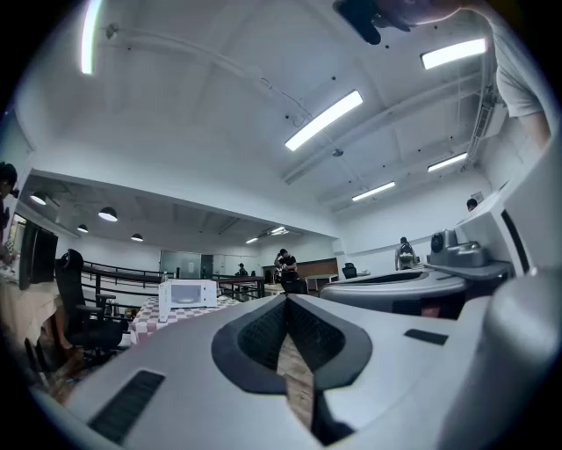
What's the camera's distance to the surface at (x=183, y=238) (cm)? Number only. 472.7
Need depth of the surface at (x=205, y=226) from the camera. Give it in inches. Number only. 206.0
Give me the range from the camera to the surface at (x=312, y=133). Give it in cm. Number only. 157.5
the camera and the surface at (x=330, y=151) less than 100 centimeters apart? No.
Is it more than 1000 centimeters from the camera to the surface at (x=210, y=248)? No.
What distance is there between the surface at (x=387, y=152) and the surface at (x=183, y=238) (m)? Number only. 7.417
